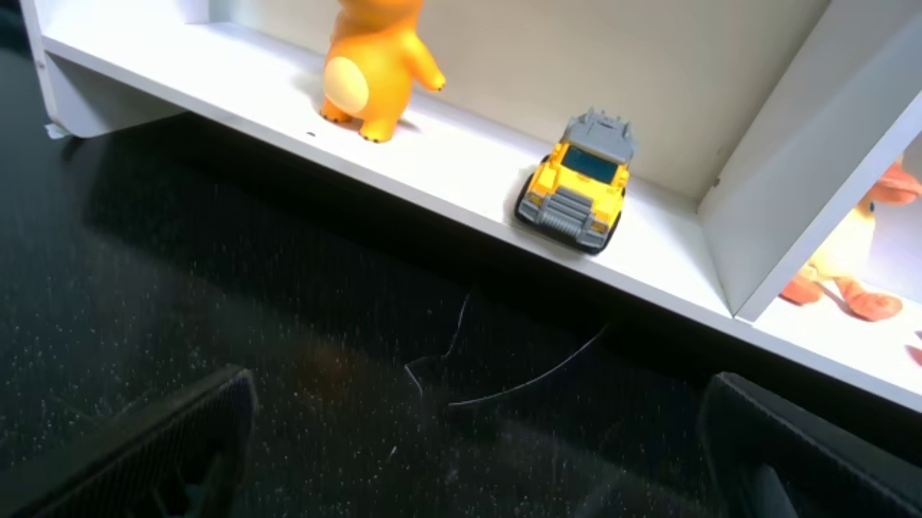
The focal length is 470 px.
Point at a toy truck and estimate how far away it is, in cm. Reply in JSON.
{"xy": [571, 199], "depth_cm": 27.6}
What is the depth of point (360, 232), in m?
0.42
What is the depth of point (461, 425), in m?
0.28
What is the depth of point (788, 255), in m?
0.27
